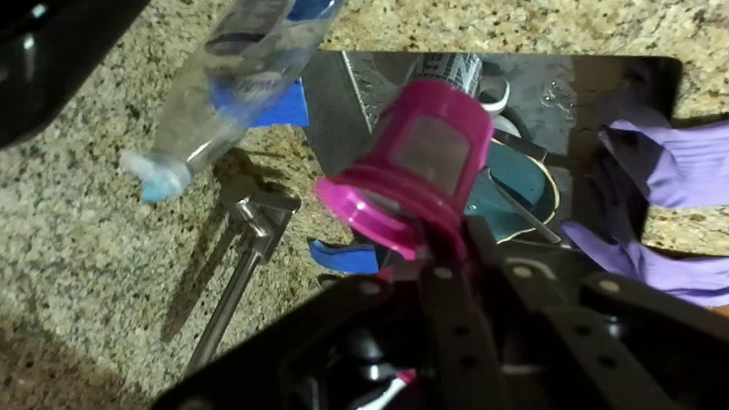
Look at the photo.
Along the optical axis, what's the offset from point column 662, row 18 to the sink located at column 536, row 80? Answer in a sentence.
The sink located at column 536, row 80 sits 27.1 cm further back.
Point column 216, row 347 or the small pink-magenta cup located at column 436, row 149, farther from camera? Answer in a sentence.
I think point column 216, row 347.
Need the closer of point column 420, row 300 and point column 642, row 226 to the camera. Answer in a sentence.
Point column 420, row 300 is the nearer one.
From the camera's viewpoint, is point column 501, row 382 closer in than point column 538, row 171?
yes
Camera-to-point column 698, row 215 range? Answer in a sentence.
Its depth is about 50.2 cm.
